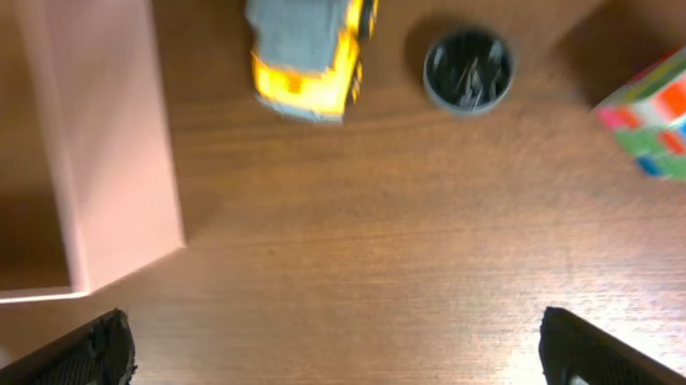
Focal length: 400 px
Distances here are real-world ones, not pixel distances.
The point at (622, 110) lies at a distance from the point at (367, 156) of about 15 cm.
The segment joining the point at (467, 140) and the point at (565, 117) has a length of 6 cm.
The estimated depth of the point at (472, 173) from the camera is 27 cm.
The z-distance from the camera to the point at (467, 140) is 26 cm.
Seen from the camera, the point at (367, 156) lies at a depth of 27 cm.
Comparing how far the point at (622, 110) and the point at (45, 186) are from the camera, the farther is the point at (45, 186).
